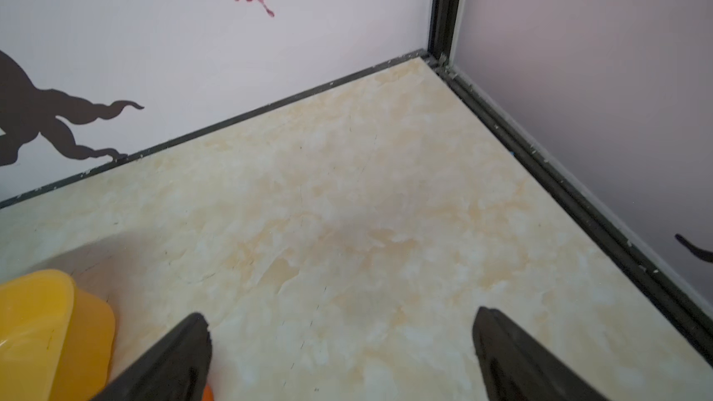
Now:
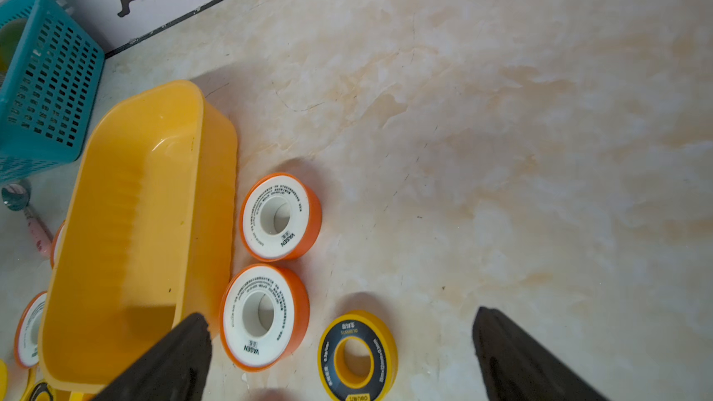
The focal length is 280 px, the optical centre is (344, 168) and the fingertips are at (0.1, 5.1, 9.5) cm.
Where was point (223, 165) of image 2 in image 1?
[91, 367]
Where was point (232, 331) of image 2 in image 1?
out of view
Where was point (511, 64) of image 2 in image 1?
[376, 227]
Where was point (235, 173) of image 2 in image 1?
[107, 372]
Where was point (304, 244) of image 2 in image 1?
out of view
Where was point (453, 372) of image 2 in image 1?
out of view
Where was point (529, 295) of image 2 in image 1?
out of view
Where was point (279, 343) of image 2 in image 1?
out of view
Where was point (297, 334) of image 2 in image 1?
out of view
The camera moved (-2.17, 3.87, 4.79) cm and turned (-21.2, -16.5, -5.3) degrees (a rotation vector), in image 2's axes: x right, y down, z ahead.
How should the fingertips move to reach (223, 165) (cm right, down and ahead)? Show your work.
Same point in image 1: (91, 367)
Lens distortion: small, but non-square pixels can throw off triangulation
Depth by eye ≈ 28.2 cm
Right of the camera = (x - centre x) · depth / focal length = (223 - 344) · 28.2 / 280 = -12.2 cm
Down from the camera = (y - centre y) · depth / focal length = (165 - 168) · 28.2 / 280 = -0.3 cm
From the fingertips = (right, down, depth) - fingertips = (-12.2, -0.3, 28.2) - (0.1, 5.1, 9.5) = (-12.3, -5.4, 18.7) cm
Would closing now pinch that exact spot? no
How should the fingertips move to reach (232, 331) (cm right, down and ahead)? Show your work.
Same point in image 1: out of view, so can't triangulate
Depth by eye ≈ 22.8 cm
Right of the camera ≈ -9.1 cm
Down from the camera ≈ 12.4 cm
From the fingertips = (right, down, depth) - fingertips = (-9.1, 12.4, 22.8) - (0.1, 5.1, 9.5) = (-9.2, 7.3, 13.3) cm
Would closing now pinch that exact spot? no
